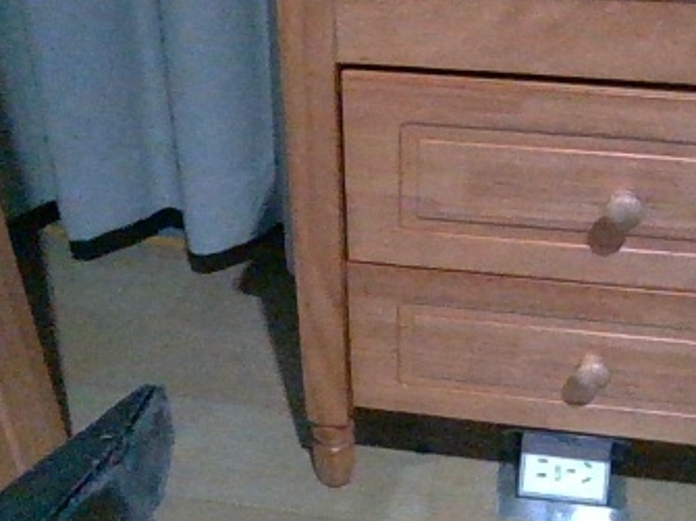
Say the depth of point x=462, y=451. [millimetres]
Point x=462, y=451 sits about 769 mm away.
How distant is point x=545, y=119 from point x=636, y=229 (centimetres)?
Around 9.7 cm.
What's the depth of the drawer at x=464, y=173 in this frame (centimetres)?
About 52.4 cm from the camera.
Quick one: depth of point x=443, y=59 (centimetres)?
48.5 cm, roughly.
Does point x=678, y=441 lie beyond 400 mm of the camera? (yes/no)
Yes
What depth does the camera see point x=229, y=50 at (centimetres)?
Its depth is about 87.7 cm.
